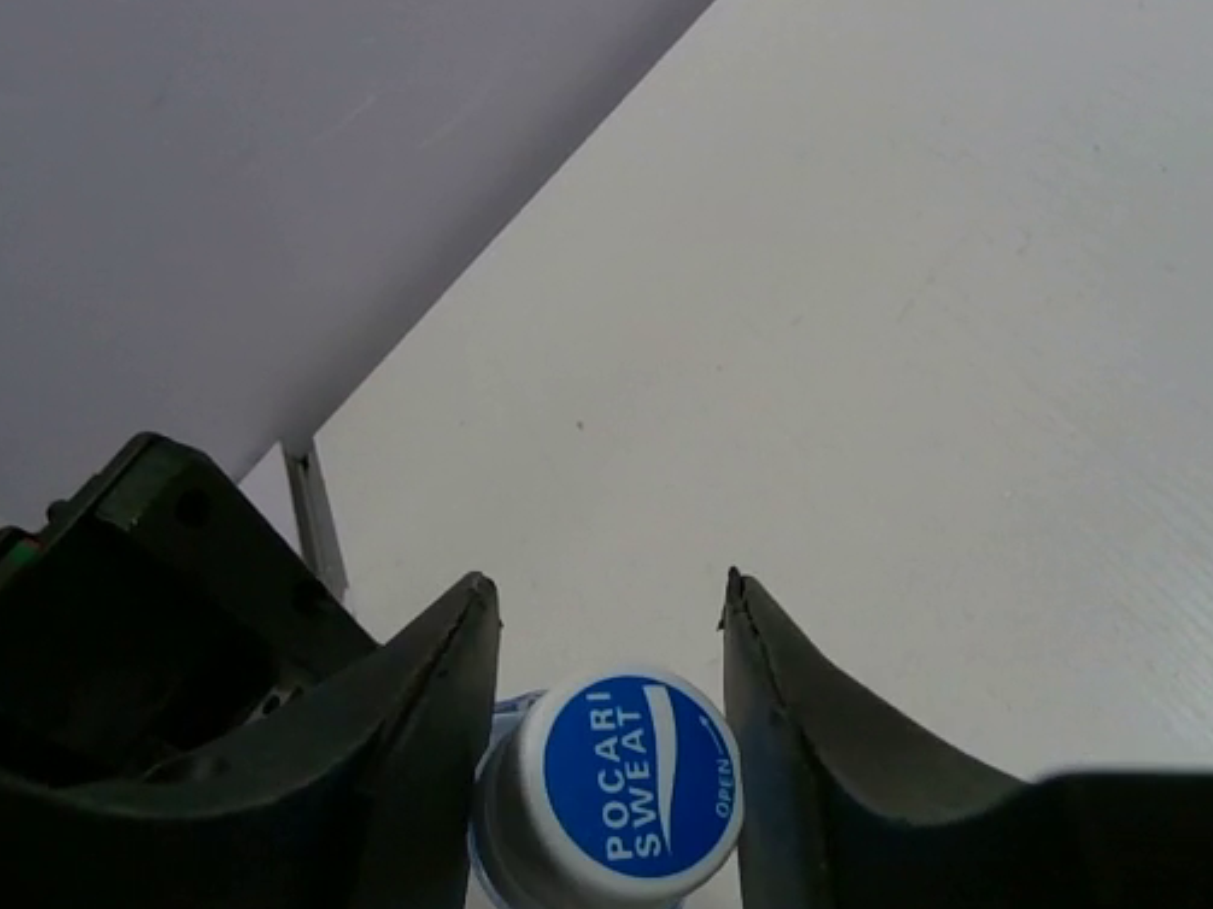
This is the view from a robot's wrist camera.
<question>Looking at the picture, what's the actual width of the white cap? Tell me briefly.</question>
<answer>It measures about 3.5 centimeters.</answer>
